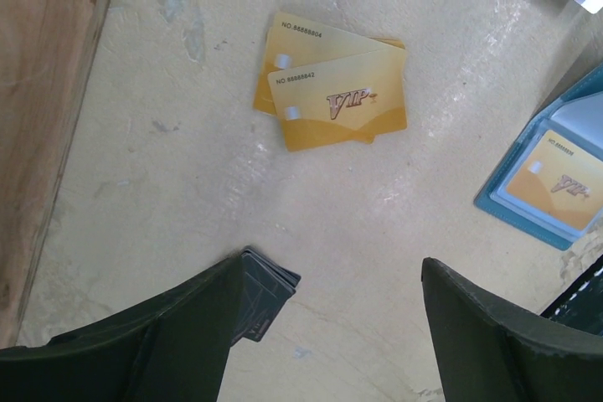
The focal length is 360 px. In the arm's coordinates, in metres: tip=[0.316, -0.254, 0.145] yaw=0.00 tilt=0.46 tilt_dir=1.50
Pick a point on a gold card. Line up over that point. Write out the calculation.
Gold card: pixel (563, 180)
Where the gripper would land: (332, 170)
Gap right in the picture ≈ 0.177 m
Gap up in the picture ≈ -0.005 m
Picture right, in the arm's axes = (cos(yaw), sin(yaw)) = (cos(0.00), sin(0.00)) = (1.000, 0.000)
Picture up, in the arm's axes = (-sin(yaw), cos(yaw)) = (0.000, 1.000)
Move = gap right × picture right + gap up × picture up = 0.177 × (1.000, 0.000) + (-0.005) × (0.000, 1.000) = (0.177, -0.005) m
Goal = tip + move = (0.316, -0.254) + (0.177, -0.005) = (0.493, -0.259) m
Distance to move = √(0.177² + (-0.005)²) = 0.177 m
Lined up to begin with (within 0.02 m)? 0.177 ≥ 0.02, so no
